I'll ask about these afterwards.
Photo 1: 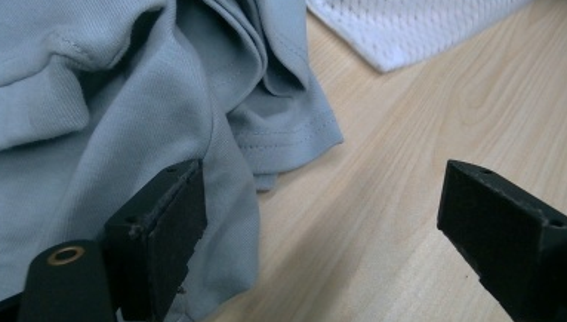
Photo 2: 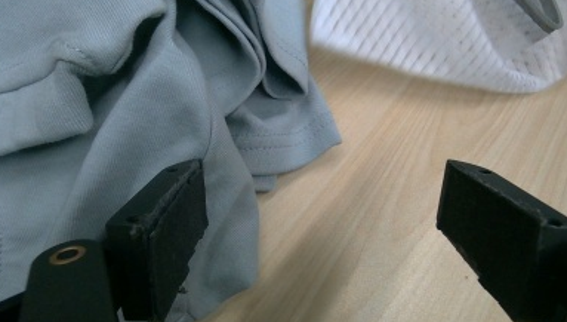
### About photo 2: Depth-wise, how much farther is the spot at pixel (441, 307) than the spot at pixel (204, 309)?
~1.1 in

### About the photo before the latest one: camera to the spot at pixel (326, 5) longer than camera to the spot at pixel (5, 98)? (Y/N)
Y

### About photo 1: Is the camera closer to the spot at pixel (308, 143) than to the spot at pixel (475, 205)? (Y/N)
N

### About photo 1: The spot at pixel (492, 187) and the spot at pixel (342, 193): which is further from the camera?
The spot at pixel (342, 193)

